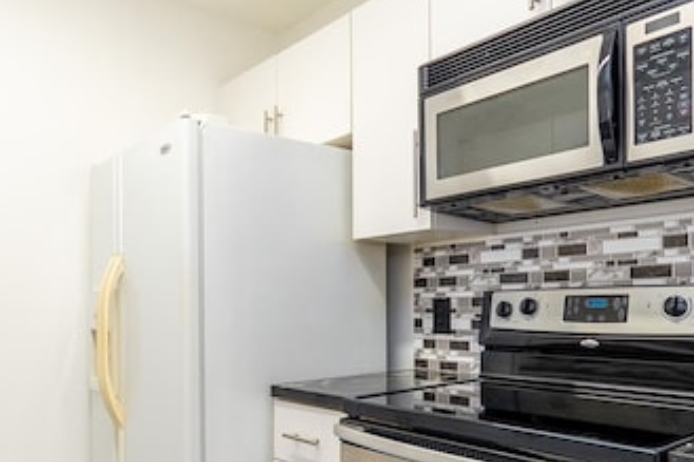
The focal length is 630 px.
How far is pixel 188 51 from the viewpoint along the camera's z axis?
9.10 feet

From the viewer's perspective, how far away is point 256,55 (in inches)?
119

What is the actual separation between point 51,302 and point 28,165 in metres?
0.50

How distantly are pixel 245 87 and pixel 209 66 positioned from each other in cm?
31

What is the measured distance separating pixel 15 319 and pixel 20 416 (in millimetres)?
345

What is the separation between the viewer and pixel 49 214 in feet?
7.58

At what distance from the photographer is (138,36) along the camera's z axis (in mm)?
2633

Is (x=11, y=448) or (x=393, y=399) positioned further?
(x=11, y=448)

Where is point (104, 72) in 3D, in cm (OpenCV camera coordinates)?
(-94, -60, 252)

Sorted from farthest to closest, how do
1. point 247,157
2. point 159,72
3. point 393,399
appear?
point 159,72 → point 247,157 → point 393,399

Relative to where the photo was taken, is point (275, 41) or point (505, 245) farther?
point (275, 41)

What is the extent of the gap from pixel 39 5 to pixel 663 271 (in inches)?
90.1

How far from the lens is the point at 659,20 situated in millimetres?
1284

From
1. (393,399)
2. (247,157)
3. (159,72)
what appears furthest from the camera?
(159,72)

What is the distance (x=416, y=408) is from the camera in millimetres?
1365

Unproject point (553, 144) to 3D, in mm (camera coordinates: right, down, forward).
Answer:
(475, -193, 1469)

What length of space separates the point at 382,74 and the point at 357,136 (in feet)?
0.65

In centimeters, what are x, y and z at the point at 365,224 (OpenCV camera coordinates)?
(6, -1, 199)

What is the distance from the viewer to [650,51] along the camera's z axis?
130cm

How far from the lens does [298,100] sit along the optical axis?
2.29 metres

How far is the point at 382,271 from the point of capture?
86.2 inches

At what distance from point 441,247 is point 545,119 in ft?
2.56

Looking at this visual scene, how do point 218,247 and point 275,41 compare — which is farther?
point 275,41
